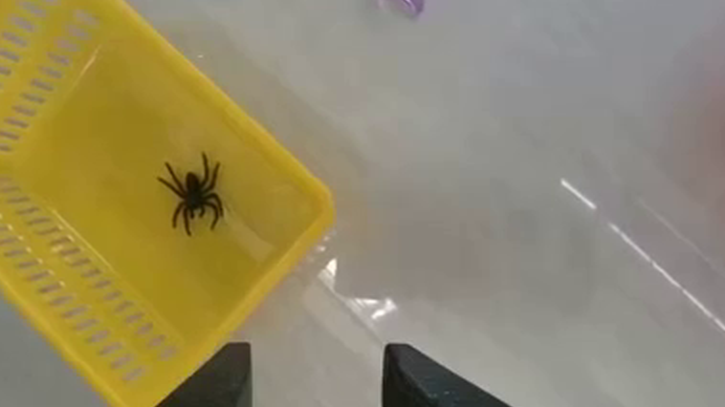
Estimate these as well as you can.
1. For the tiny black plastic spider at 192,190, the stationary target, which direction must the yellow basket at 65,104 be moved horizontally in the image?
right
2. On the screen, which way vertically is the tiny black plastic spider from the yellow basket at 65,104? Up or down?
down
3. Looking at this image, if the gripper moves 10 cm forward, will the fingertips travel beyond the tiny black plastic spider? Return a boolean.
false
